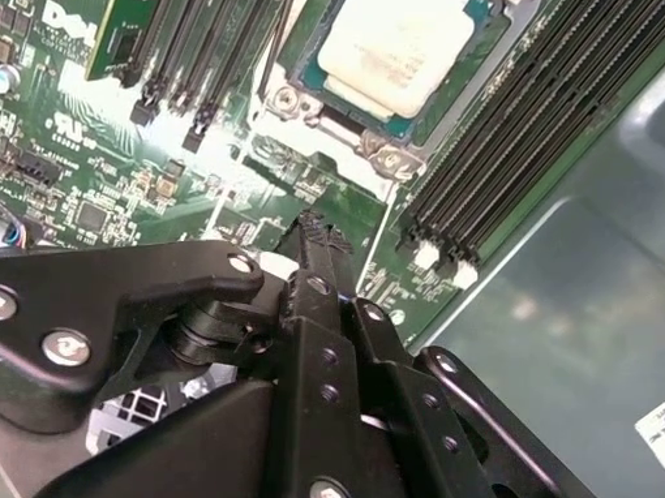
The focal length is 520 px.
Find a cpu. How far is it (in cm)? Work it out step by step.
Pixel: (403, 48)
Opposite edges: (343, 7), (449, 67)
Span in pixels = sqrt((449 - 343)^2 + (67 - 7)^2) = 122 px
Actual span: about 4.2 cm
Depth = focal length * actual span / span in pixels = 520 * 4.2 / 122 = 17.9 cm
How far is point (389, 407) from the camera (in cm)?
9.5
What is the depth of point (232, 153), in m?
0.208
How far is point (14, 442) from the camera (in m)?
0.065
